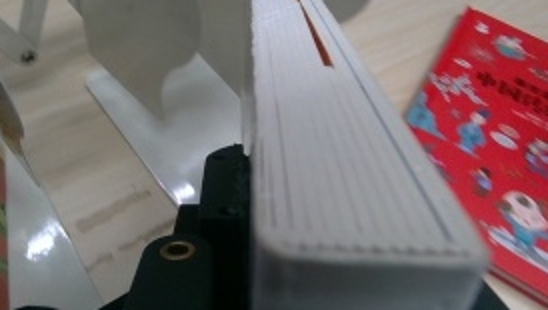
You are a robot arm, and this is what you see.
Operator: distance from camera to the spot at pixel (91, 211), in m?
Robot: 0.239 meters
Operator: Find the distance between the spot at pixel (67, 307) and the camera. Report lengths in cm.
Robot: 20.8 centimeters
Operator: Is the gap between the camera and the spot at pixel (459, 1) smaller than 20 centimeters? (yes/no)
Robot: no
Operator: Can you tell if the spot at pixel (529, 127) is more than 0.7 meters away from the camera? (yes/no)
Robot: no
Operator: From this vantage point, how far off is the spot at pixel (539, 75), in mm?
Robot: 374 millimeters
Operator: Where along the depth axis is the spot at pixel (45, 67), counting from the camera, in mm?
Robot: 290 millimeters
